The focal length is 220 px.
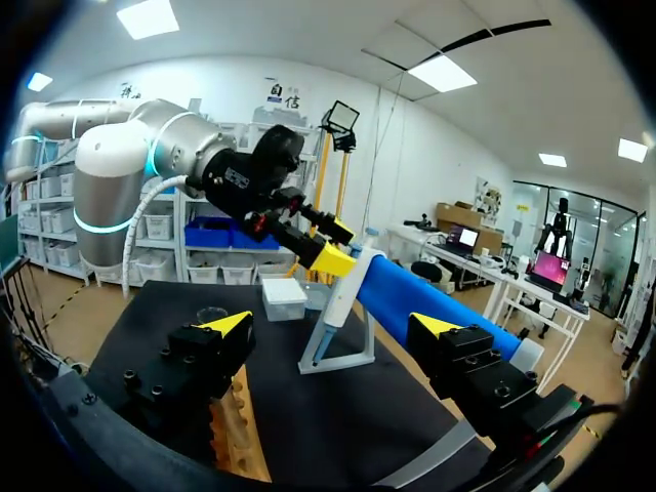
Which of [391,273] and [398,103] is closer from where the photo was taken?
[391,273]

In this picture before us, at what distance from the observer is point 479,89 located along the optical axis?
161.5 cm

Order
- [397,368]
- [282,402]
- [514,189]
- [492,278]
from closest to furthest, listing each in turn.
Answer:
[282,402] → [397,368] → [492,278] → [514,189]

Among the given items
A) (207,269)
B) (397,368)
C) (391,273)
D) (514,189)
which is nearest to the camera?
(391,273)

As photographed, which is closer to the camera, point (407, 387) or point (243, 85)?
point (407, 387)

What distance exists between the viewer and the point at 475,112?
2200 mm

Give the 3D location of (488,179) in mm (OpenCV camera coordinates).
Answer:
(3271, -1268, 3549)

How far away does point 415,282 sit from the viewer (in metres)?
0.21

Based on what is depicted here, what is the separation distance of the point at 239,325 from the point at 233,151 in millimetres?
193

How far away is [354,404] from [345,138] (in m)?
2.01

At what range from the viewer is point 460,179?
3208 mm

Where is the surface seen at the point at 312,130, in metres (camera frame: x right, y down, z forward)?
(-0.173, -0.937, 1.680)

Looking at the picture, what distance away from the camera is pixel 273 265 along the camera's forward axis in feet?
6.98

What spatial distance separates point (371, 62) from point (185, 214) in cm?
242.6

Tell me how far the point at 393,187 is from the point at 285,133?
2.75 m

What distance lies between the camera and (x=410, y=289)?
0.703ft

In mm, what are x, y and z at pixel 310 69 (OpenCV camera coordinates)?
(-263, -2017, 1957)

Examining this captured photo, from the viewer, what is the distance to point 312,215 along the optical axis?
28.7 centimetres

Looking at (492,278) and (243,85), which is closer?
(492,278)

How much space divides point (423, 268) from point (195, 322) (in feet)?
5.84

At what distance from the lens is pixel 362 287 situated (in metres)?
0.29

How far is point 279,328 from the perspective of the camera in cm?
50.2

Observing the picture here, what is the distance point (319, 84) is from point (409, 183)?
1.78 meters
